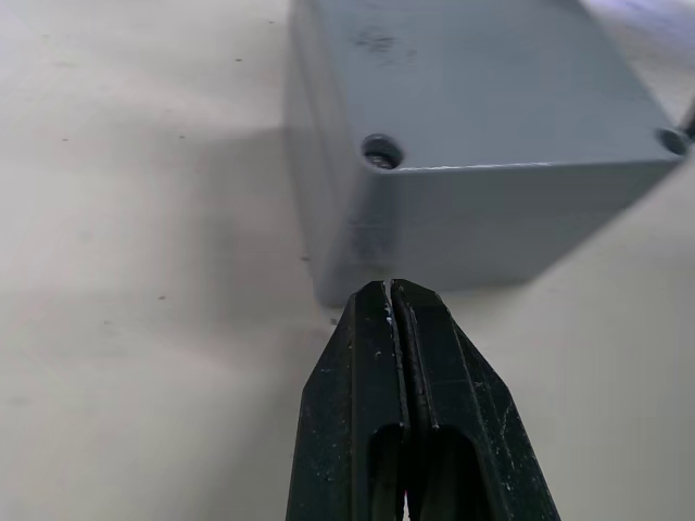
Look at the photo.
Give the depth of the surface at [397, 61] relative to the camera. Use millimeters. 87 mm
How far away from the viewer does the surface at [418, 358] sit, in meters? 0.066 m
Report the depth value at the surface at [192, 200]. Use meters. 0.124 m
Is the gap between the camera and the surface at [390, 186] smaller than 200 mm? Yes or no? yes
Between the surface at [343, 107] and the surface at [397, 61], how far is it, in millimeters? 19 mm
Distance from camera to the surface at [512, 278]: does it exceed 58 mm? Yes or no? yes
